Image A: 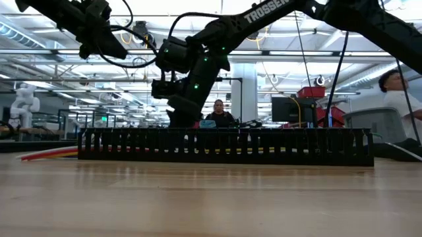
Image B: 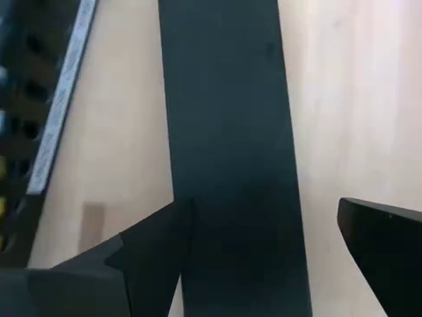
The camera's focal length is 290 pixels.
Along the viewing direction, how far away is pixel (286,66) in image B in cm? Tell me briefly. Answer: That's 12.2cm.
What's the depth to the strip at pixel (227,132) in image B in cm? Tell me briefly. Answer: 11.2cm.
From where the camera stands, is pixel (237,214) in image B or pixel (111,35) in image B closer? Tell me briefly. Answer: Pixel (237,214) in image B is nearer.
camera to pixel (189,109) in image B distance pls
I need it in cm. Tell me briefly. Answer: I'd estimate 11.5cm.
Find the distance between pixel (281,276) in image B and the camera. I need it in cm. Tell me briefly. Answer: It's roughly 10.5cm from the lens.
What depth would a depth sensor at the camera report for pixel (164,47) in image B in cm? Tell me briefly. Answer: That's 12.0cm.
